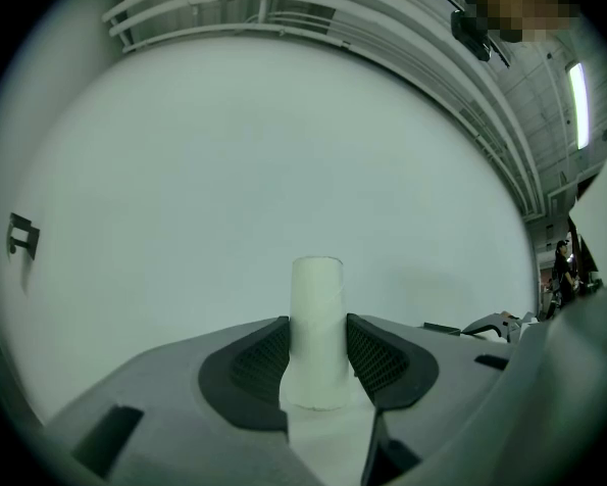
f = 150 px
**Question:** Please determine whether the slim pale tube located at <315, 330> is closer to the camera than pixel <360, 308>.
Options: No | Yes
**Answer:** Yes

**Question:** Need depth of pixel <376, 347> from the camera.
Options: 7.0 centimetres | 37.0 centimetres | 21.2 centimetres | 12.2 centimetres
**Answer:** 7.0 centimetres

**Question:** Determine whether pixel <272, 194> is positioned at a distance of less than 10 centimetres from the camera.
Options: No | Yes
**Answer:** No

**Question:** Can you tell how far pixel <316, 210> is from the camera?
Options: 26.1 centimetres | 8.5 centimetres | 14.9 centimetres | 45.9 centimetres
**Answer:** 26.1 centimetres

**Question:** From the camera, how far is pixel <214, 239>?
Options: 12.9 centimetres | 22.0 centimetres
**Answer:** 22.0 centimetres

